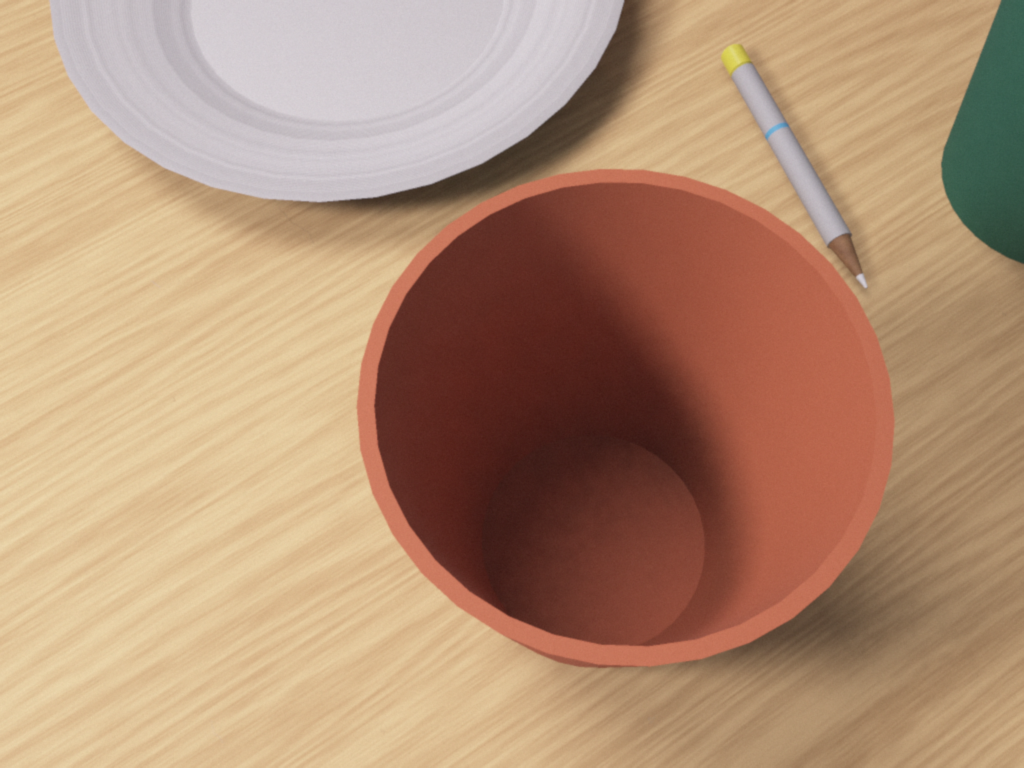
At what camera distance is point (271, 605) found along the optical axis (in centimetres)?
26.7

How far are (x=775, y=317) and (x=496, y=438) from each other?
0.082m

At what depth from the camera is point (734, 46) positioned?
32.5cm

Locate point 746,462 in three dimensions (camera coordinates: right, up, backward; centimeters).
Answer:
(5.3, -1.8, -23.5)

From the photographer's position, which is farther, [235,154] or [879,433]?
[235,154]

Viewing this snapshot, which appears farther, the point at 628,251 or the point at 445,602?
the point at 445,602

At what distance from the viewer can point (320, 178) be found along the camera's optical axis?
29.9 centimetres

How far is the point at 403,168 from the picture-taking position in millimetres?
299

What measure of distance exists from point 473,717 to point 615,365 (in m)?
0.094

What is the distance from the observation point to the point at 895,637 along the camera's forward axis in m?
0.261

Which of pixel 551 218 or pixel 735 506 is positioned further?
pixel 735 506

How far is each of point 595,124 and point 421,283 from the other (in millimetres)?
156

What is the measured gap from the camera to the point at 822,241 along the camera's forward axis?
1.004ft

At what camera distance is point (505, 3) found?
338mm

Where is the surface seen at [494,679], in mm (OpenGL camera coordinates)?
(-4, -74, -259)

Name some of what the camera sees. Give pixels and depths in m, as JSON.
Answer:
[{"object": "cup", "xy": [625, 418], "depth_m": 0.269}]

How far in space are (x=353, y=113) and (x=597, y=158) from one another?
78 millimetres

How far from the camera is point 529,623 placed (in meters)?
0.260
